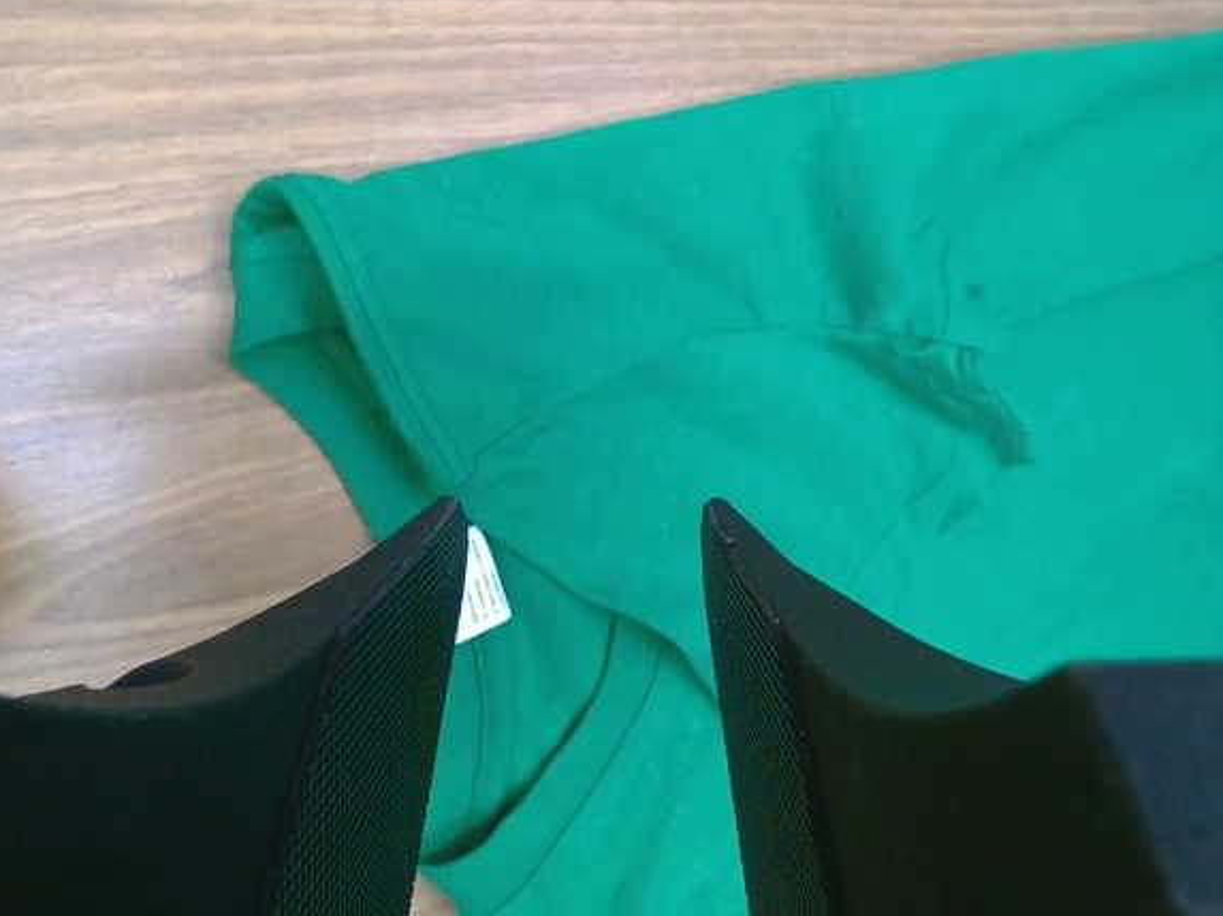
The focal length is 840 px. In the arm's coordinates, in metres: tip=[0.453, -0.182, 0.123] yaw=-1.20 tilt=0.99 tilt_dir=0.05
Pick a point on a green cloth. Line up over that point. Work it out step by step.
Green cloth: at (780, 276)
Where the gripper would land: (442, 481)
Gap right in the image ~ 0.120 m
Gap up in the image ~ 0.068 m
Image right, in the arm's axes = (cos(yaw), sin(yaw)) = (cos(-1.20), sin(-1.20)) = (0.362, -0.932)
Image up, in the arm's axes = (-sin(yaw), cos(yaw)) = (0.932, 0.362)
Move = gap right * image right + gap up * image up = 0.120 * (0.362, -0.932) + 0.068 * (0.932, 0.362) = (0.107, -0.087) m
New position = tip + move = (0.453, -0.182) + (0.107, -0.087) = (0.560, -0.269) m
Length of the move = sqrt(0.107**2 + (-0.087)**2) = 0.138 m
Lined up already (within 0.02 m)? 0.138 >= 0.02, so no
